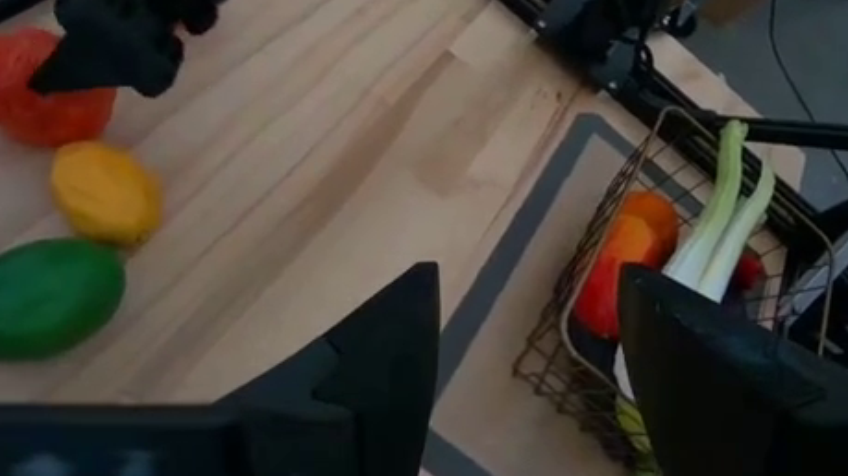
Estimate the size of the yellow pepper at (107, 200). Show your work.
Physical size ≈ 6.2 cm
Edges: (107, 146), (107, 242)
Size in the image = 242 - 146 = 96 px
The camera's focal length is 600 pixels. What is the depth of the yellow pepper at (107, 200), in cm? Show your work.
Distance = focal length × physical size / size in the image = 600 × 6.2 / 96 = 38.8 cm
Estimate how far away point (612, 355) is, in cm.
50.1
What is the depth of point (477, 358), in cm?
49.3
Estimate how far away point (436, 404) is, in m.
0.461
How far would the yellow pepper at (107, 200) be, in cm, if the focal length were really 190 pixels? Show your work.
Distance = focal length × physical size / size in the image = 190 × 6.2 / 96 = 12.3 cm
